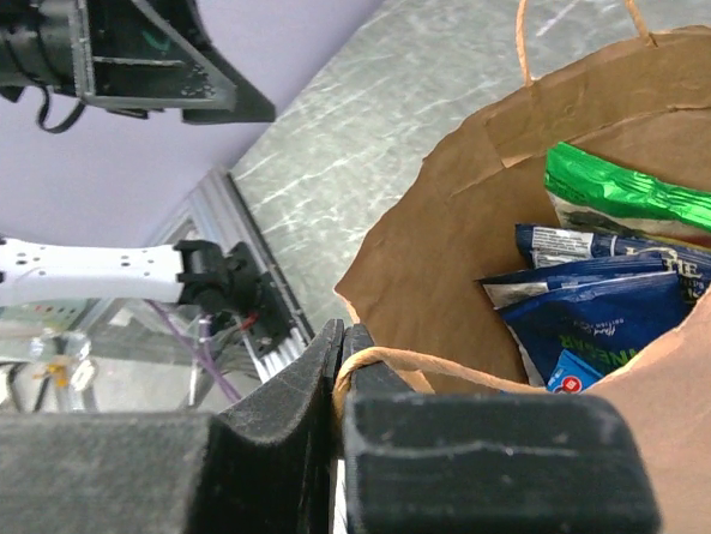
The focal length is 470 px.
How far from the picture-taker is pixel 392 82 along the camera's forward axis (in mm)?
710

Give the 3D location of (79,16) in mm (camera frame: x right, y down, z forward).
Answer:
(-155, -141, 266)

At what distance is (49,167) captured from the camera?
0.753m

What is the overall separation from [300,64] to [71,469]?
2.862ft

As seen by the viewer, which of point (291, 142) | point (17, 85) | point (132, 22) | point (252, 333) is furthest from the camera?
point (291, 142)

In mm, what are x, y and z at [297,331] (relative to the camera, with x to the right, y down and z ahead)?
(-83, 93, 681)

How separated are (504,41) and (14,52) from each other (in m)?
0.548

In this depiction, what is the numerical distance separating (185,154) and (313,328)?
1.370ft

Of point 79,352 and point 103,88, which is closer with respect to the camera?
point 103,88

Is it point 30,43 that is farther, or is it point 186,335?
point 186,335

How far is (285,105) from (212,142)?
14.8 cm

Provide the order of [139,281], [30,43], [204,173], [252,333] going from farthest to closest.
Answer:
1. [204,173]
2. [252,333]
3. [139,281]
4. [30,43]

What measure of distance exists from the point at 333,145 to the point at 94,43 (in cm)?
48.9

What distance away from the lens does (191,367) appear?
810mm

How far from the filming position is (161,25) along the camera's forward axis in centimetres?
27.0

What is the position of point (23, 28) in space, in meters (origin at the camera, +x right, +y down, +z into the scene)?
(-0.212, -0.152, 0.303)

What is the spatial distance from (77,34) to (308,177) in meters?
0.493

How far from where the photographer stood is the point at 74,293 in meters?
0.556

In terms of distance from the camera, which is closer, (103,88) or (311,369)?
(311,369)

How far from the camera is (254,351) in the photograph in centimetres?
70.6

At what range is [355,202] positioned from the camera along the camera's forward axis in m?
0.687

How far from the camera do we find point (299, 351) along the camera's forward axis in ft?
2.203

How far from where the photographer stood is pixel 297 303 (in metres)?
0.698
